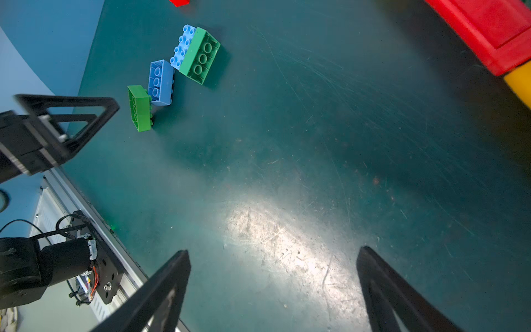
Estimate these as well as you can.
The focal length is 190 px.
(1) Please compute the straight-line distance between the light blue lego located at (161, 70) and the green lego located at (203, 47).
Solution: 91 mm.
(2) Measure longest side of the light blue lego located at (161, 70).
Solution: 68 mm.
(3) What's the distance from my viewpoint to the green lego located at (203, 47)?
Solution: 263 mm.
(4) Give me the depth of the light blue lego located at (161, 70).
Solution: 301 mm.
